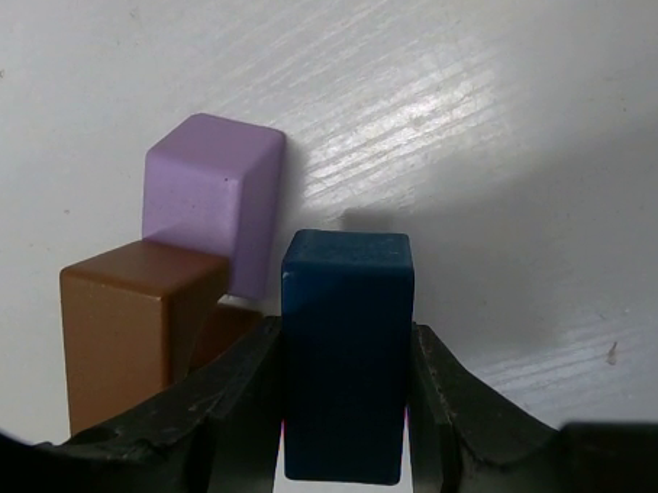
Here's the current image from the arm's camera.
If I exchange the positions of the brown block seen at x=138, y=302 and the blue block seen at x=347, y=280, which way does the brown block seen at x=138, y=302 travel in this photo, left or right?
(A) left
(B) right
B
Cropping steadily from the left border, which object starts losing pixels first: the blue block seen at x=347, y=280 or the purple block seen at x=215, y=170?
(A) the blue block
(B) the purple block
B
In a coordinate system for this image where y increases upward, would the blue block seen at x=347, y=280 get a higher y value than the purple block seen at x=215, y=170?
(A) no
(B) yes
A
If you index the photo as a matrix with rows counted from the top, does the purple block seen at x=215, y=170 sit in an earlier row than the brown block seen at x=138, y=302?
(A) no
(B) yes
B
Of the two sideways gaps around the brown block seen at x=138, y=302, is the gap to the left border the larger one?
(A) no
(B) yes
A
